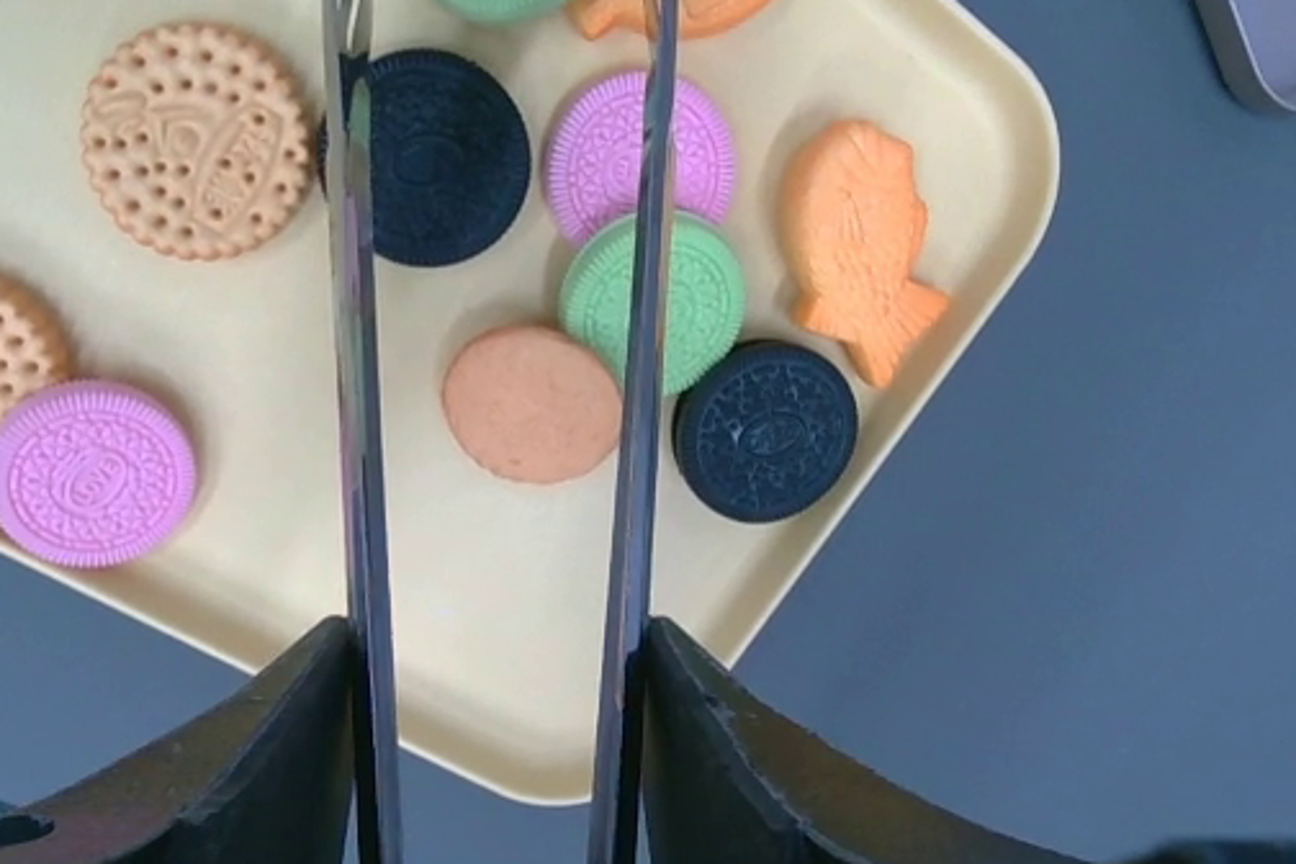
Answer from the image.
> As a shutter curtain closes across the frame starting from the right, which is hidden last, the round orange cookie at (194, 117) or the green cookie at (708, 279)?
the round orange cookie
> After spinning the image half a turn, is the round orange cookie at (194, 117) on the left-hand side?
no
